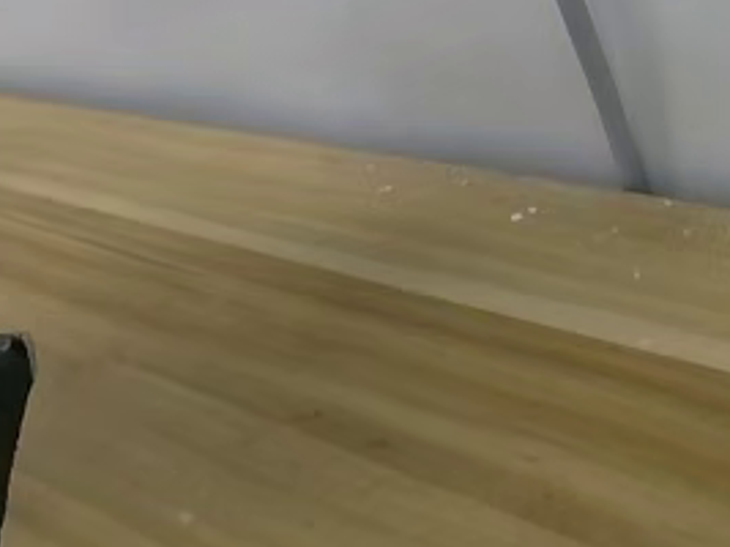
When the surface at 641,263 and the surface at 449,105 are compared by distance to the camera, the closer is the surface at 641,263.
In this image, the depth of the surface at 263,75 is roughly 41.3 centimeters.
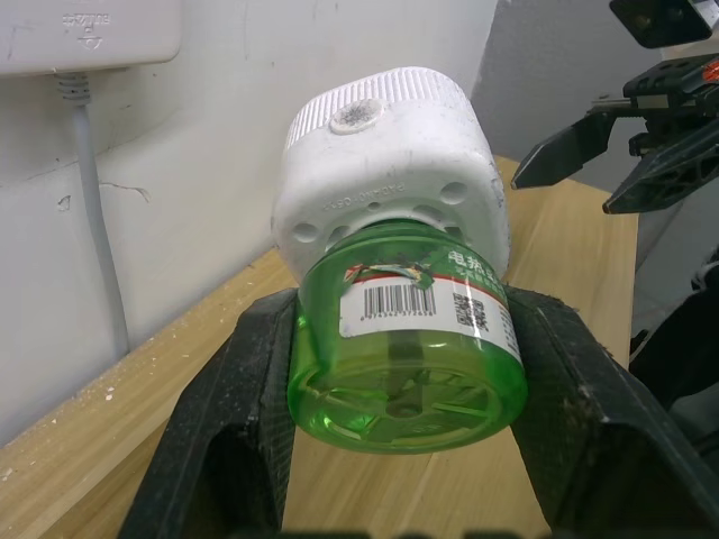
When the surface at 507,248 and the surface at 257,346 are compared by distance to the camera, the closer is the surface at 257,346.
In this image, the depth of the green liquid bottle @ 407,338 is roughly 6.3 centimeters.
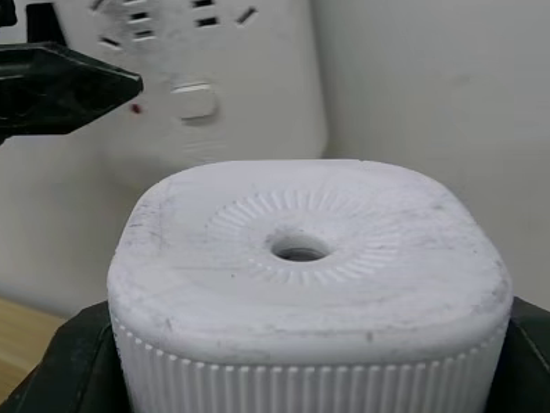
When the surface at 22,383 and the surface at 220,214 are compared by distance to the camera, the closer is the surface at 22,383.
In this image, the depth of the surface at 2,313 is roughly 45.0 centimeters.
